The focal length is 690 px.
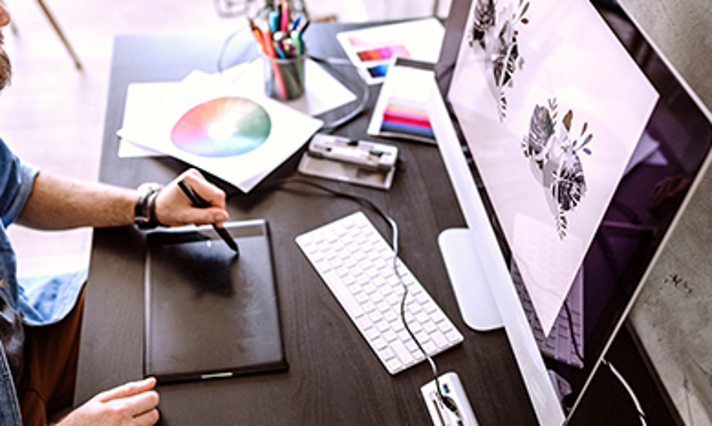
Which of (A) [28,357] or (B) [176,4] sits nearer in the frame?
(A) [28,357]

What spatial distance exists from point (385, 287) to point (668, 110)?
0.55 m

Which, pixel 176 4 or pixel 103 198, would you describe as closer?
pixel 103 198

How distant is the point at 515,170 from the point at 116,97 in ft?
2.69

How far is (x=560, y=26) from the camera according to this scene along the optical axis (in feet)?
2.44

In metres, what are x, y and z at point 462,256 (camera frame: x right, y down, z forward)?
(0.16, 0.07, 1.09)

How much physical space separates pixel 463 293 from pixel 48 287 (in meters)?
0.76

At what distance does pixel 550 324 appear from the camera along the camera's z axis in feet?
2.58

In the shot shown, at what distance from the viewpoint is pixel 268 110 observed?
1298 mm

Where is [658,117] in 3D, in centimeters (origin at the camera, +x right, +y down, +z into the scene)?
(25, -8, 57)

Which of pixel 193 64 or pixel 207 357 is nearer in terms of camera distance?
pixel 207 357

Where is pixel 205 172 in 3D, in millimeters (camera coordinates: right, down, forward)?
(-263, -71, 1188)

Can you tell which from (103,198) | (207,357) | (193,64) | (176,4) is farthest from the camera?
(176,4)

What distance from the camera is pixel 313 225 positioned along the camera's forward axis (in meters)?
1.12

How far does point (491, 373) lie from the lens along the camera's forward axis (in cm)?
95

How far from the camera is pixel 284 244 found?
1089 mm

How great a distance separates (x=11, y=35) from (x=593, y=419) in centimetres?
274

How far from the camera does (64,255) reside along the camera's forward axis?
2.01 metres

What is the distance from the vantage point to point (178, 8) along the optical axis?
303cm

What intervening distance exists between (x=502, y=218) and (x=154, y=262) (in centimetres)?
53

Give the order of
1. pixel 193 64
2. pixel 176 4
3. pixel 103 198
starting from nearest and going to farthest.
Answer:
1. pixel 103 198
2. pixel 193 64
3. pixel 176 4

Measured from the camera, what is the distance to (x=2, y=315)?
1.04m

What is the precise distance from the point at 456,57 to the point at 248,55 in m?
0.54
